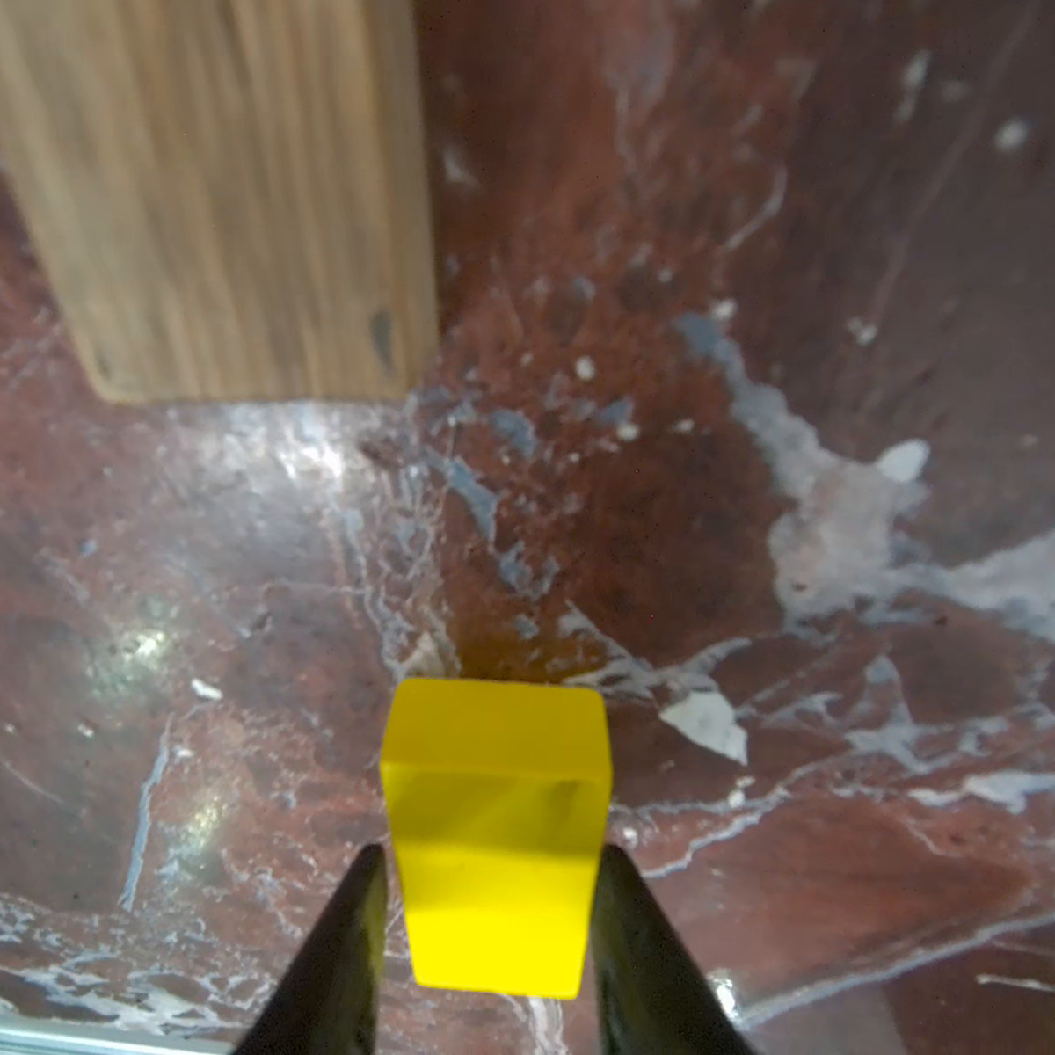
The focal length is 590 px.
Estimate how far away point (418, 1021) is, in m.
0.156
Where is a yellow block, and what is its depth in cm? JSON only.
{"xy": [498, 756], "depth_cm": 7.8}
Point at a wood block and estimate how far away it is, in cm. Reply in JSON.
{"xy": [210, 134], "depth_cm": 4.2}
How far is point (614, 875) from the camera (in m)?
0.085
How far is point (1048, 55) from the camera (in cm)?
4.7
